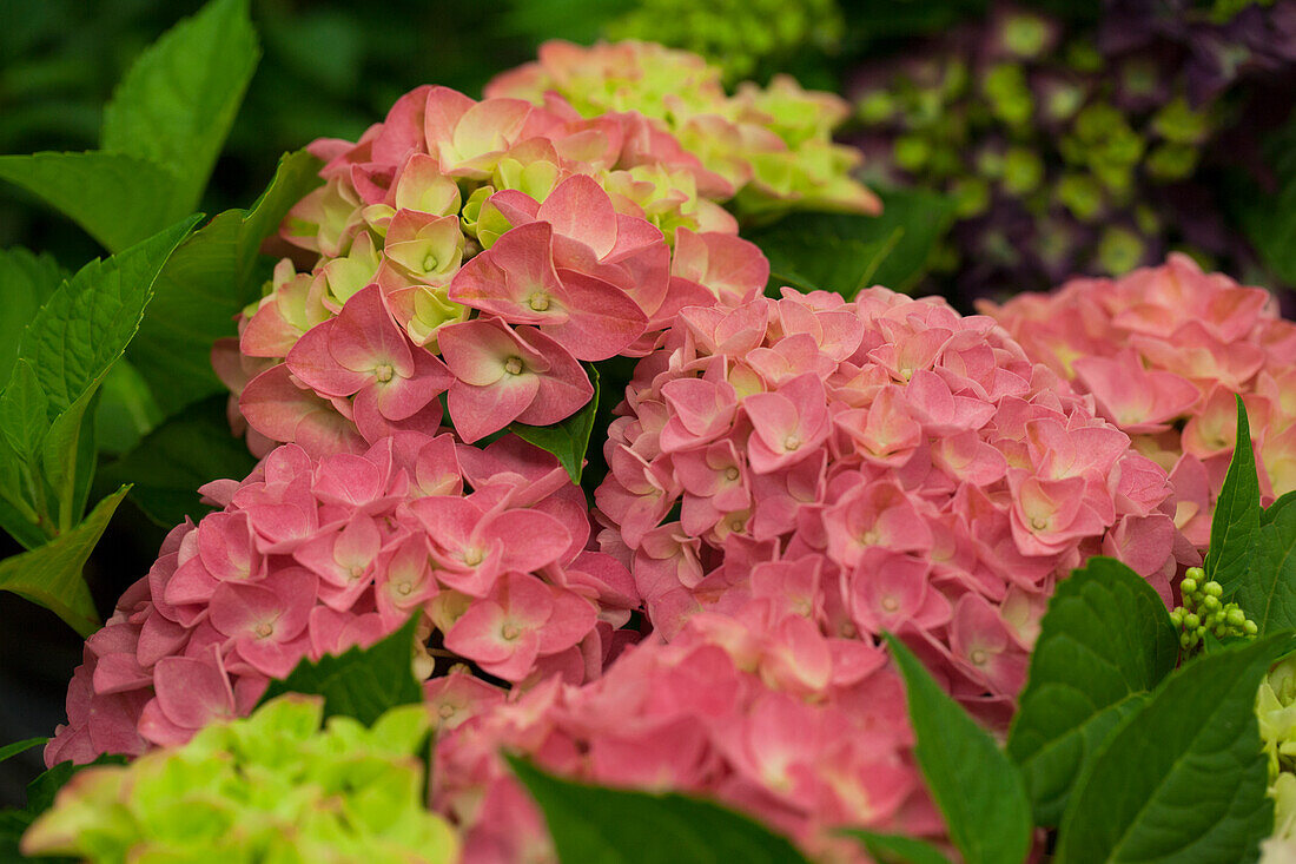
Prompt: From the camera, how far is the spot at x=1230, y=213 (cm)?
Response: 77.5 cm

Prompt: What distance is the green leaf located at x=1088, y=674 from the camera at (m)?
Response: 0.405 m

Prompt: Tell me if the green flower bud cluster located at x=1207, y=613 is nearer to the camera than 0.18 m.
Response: No

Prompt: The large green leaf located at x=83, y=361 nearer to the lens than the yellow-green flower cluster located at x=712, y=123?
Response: Yes

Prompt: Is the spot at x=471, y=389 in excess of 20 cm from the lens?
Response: Yes

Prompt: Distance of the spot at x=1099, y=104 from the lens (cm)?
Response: 73.8 cm

